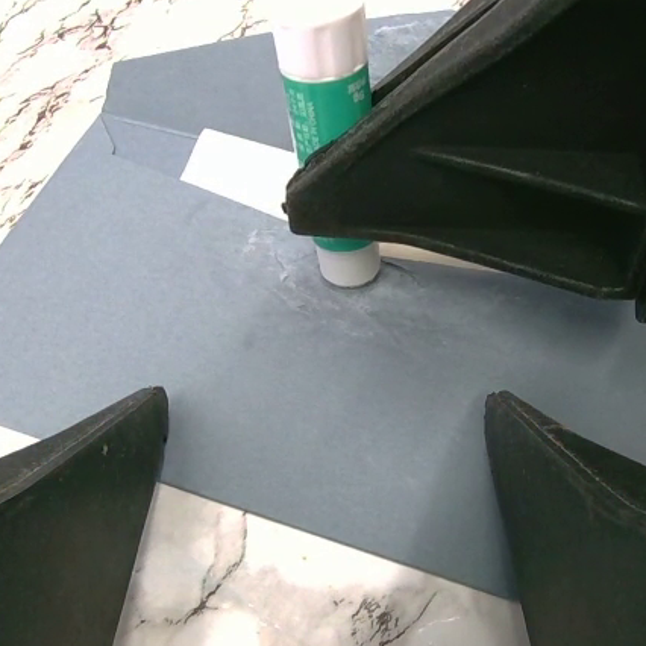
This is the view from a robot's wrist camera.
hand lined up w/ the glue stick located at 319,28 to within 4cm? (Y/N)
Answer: N.
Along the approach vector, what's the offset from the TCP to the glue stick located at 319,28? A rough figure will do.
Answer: 3cm.
